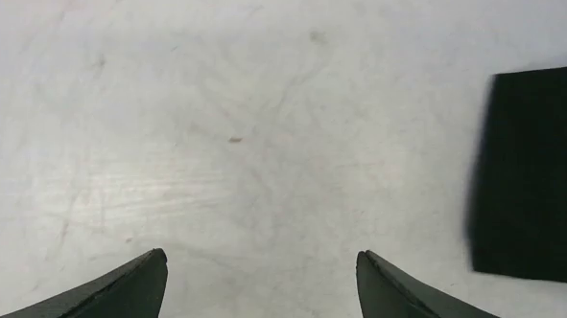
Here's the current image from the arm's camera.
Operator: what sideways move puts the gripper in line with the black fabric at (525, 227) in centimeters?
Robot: right 28.0 cm
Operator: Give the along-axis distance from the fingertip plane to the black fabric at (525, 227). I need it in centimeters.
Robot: about 17.4 cm
